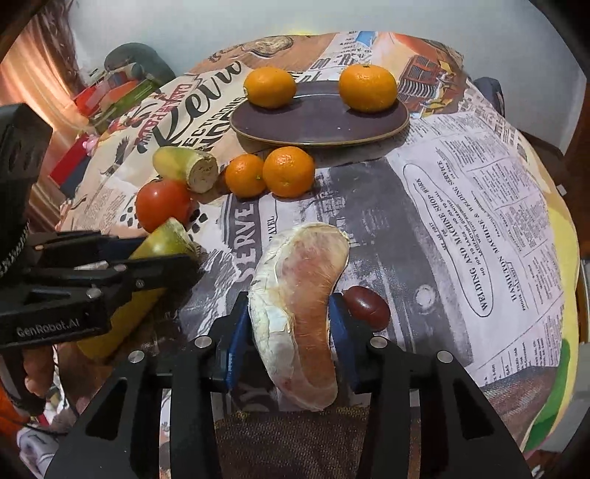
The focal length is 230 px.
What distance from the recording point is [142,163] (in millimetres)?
261

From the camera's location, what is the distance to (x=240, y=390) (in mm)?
98

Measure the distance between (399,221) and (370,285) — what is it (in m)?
0.051

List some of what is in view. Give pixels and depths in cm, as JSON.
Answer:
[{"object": "newspaper-print cloth", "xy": [461, 221], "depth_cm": 12.8}, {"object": "dark oval plate", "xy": [317, 122], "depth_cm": 21.7}, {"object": "pale pink pomelo segment", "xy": [299, 306], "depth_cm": 10.8}, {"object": "dark red grape", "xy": [367, 308], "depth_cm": 10.8}]

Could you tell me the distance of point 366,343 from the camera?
7.5 cm

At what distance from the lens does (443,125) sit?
182mm

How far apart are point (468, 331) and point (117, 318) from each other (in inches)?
8.21

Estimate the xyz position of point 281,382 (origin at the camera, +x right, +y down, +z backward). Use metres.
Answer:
(-0.003, 0.061, -0.088)

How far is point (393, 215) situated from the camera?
0.145m

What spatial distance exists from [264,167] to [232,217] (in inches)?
1.75

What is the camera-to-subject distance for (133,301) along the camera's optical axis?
0.110 m

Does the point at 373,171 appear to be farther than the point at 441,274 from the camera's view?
Yes

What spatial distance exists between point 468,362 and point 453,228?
8.9 centimetres

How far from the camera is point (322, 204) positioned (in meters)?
0.158

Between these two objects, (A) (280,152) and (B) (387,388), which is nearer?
(B) (387,388)

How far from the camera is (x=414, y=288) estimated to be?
11.6 cm

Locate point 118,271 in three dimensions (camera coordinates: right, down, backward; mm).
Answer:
(-80, 13, -86)
